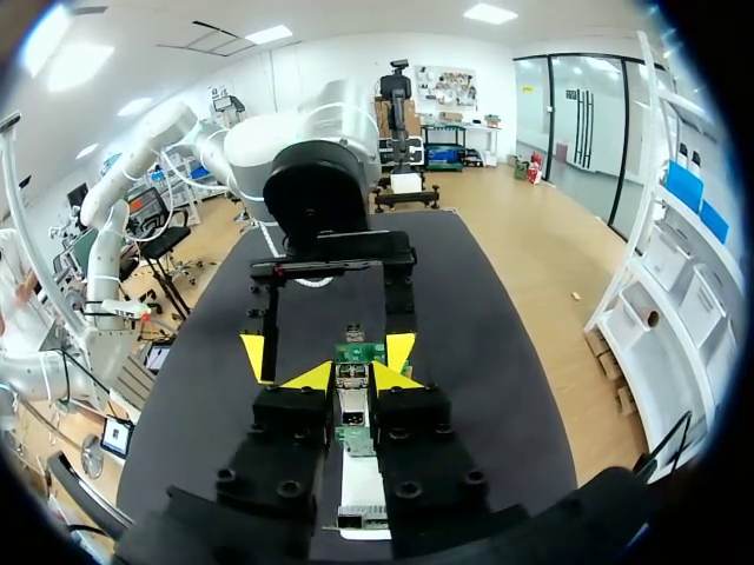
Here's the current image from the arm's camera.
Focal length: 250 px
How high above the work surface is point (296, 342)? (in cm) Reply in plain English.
Its height is 0.0 centimeters.
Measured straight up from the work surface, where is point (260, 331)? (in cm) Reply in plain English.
It's 19.1 centimeters up.
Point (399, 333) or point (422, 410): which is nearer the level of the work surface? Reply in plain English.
Point (399, 333) is lower.
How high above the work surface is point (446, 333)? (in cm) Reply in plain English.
It's 0.0 centimeters up.
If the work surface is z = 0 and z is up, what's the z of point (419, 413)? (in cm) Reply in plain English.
It's 23.9 centimeters up.
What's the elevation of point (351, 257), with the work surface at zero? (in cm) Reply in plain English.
It's 21.5 centimeters up.
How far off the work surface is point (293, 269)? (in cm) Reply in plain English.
It's 21.1 centimeters up.
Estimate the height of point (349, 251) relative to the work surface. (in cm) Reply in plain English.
It's 21.7 centimeters up.
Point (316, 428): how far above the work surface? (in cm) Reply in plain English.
Its height is 23.9 centimeters.
